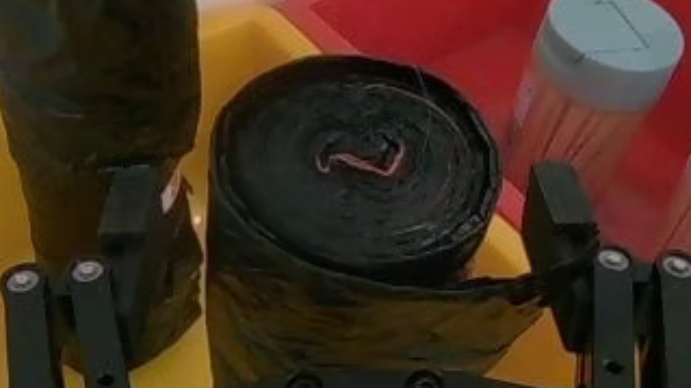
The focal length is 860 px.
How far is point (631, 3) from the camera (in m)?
0.31
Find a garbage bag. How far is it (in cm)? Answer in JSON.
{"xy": [85, 1], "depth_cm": 16.5}
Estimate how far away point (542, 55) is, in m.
0.31
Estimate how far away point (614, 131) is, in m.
0.31
